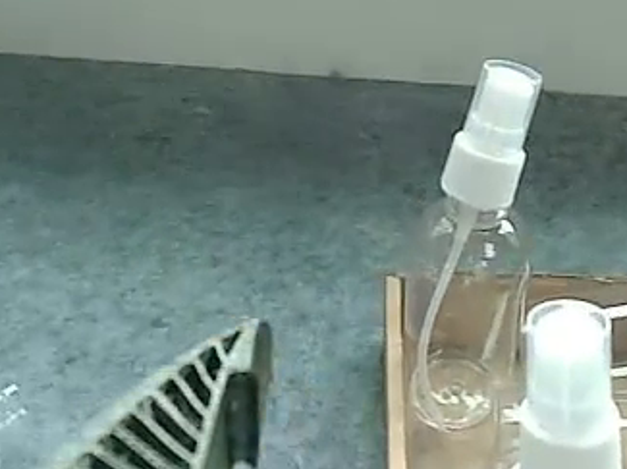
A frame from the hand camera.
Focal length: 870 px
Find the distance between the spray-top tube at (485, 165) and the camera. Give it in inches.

approx. 10.0 in

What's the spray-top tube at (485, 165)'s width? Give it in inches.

approx. 0.7 in

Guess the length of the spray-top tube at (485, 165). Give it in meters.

approx. 0.044 m

